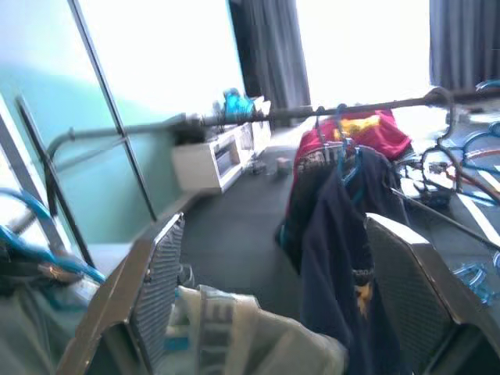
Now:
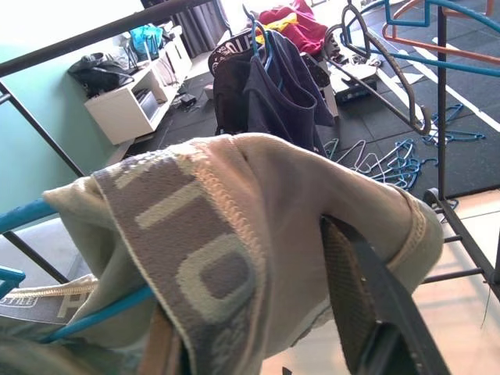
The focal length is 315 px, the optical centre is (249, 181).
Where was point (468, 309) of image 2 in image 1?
out of view
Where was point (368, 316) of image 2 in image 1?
on the gripper
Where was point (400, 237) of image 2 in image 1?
out of view
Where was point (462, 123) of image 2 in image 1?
out of view
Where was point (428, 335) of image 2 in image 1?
on the gripper
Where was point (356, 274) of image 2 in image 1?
on the gripper
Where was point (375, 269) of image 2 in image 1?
on the gripper
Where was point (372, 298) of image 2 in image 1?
on the gripper
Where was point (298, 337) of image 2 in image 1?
out of view
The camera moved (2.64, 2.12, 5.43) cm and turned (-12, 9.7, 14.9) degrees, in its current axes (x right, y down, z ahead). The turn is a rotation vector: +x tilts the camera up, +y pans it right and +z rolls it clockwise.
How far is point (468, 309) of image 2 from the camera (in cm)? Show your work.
Match in image 1: out of view, so can't triangulate
Depth by eye ~ 81.1 cm
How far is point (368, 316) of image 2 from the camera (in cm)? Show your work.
Match in image 1: it moves with the camera, so can't triangulate
Depth by eye ~ 6.6 cm
